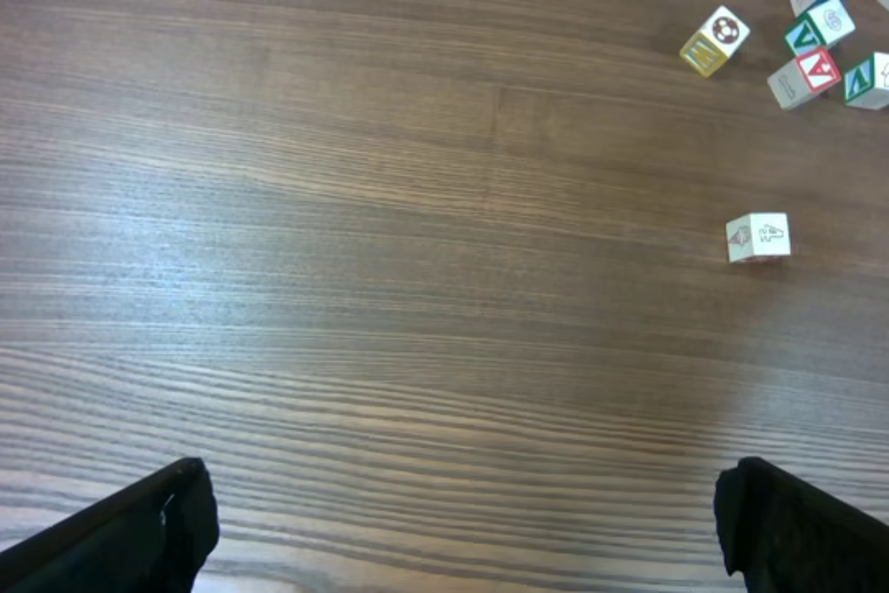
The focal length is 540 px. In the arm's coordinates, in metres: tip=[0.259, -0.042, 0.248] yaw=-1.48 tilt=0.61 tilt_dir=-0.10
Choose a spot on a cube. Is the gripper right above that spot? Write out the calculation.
Cube: pixel (758, 233)
Going straight down, the gripper lands at: (421, 405)
Offset right in the picture ~ 0.233 m
Offset up in the picture ~ 0.120 m
Picture right, in the arm's axes = (cos(yaw), sin(yaw)) = (cos(-1.48), sin(-1.48)) = (0.091, -0.996)
Picture up, in the arm's axes = (-sin(yaw), cos(yaw)) = (0.996, 0.091)
Move = offset right * picture right + offset up * picture up = 0.233 * (0.091, -0.996) + 0.120 * (0.996, 0.091) = (0.141, -0.221) m
New position = tip + move = (0.259, -0.042) + (0.141, -0.221) = (0.400, -0.263) m
Distance to move = sqrt(0.141**2 + (-0.221)**2) = 0.262 m
Lined up (within 0.02 m)? 0.262 >= 0.02, so no
